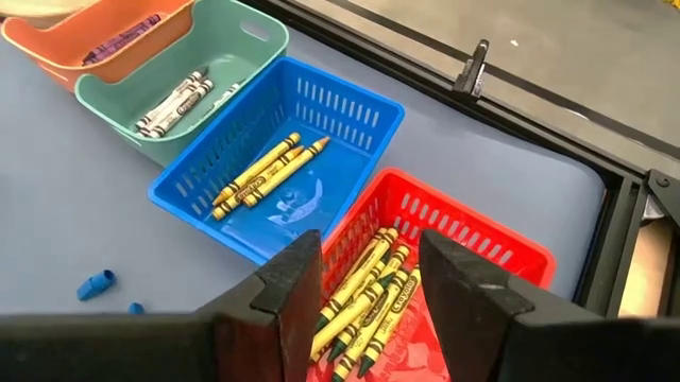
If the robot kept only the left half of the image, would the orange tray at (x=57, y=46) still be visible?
Yes.
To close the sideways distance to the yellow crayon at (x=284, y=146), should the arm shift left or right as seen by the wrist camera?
Left.
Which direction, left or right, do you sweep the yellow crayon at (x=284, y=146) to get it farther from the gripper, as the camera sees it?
Left.
